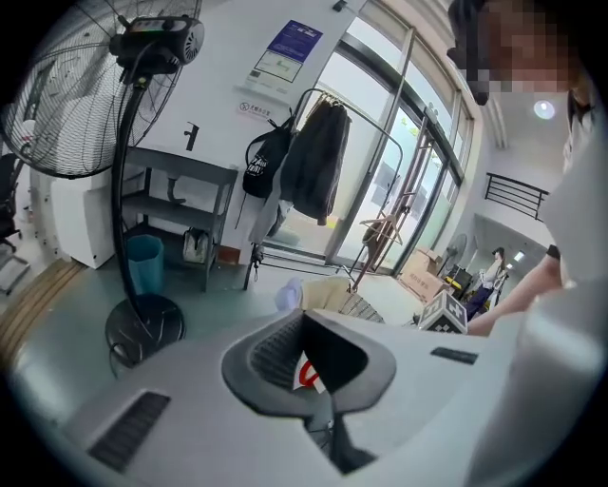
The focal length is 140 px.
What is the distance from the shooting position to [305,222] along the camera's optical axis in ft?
5.316

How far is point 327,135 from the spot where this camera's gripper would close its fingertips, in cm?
82.8

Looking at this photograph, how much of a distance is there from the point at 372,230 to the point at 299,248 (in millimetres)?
952

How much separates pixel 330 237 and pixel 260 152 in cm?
126.8

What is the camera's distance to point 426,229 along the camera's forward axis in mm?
2244

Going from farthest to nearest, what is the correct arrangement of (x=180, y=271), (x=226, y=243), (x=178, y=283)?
(x=226, y=243) → (x=180, y=271) → (x=178, y=283)

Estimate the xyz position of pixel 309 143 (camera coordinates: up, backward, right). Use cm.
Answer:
(50.2, -65.7, 4.3)

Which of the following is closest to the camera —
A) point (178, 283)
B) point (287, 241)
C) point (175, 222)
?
point (175, 222)

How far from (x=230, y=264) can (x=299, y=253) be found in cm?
80.3

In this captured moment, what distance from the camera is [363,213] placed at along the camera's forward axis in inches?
67.72

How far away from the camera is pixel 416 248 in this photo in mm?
2189

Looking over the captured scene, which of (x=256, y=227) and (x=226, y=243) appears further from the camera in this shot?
(x=226, y=243)

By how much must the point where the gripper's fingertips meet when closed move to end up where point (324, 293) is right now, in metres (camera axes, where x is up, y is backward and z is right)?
(-0.212, -0.580, 0.110)

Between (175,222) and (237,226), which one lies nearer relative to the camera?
(175,222)

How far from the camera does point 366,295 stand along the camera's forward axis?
150.3cm

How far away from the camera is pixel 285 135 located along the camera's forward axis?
0.794m

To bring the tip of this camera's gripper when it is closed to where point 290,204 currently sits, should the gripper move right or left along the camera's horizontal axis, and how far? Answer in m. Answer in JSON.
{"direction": "left", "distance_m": 0.081}

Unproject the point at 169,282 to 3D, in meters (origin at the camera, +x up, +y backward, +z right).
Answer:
(-0.265, -0.708, -0.836)

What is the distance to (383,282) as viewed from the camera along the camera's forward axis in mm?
2034

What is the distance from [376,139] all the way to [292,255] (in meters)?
1.677

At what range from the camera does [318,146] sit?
0.664 metres

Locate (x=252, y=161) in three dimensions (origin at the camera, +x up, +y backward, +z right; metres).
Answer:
(0.482, -0.785, -0.295)

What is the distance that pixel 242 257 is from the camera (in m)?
1.181

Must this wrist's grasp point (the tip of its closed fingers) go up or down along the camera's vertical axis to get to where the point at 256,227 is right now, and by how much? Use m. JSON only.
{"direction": "up", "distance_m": 0.127}

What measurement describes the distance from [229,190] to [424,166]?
101.45 inches

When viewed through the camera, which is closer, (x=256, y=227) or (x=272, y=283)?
(x=256, y=227)

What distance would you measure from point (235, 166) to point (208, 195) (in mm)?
309
